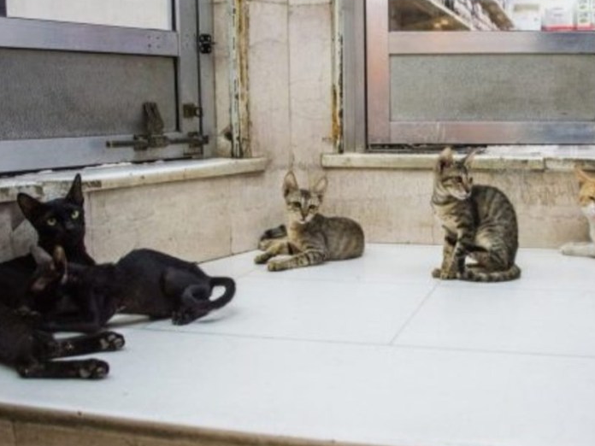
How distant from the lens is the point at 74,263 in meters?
3.01

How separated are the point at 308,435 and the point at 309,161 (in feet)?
8.97

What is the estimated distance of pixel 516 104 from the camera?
15.2 ft

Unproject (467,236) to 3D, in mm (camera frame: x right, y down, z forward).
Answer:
(697, 54, 3742)

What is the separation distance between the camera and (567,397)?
7.26ft

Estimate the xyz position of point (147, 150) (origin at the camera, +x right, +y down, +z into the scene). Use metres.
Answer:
(-0.69, -0.33, 4.26)

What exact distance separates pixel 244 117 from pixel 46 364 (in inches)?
89.2

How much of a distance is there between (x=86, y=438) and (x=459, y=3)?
127 inches

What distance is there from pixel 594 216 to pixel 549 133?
744mm

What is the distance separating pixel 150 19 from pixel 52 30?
660 millimetres

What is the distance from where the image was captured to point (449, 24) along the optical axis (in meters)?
4.65

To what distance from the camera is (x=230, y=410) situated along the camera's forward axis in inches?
85.9

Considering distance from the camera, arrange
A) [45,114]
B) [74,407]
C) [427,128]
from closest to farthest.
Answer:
[74,407]
[45,114]
[427,128]

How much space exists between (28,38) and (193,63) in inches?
39.1

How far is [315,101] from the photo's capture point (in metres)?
4.59

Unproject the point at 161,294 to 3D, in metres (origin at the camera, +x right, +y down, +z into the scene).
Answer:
(-0.45, 0.24, 3.09)

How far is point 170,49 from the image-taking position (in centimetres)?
432

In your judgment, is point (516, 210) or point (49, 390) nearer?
point (49, 390)

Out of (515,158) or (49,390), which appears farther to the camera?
(515,158)

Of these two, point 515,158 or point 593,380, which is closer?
point 593,380

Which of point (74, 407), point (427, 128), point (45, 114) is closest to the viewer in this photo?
point (74, 407)

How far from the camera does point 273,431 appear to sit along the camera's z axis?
2.04 m

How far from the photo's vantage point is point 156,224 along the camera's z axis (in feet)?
12.9
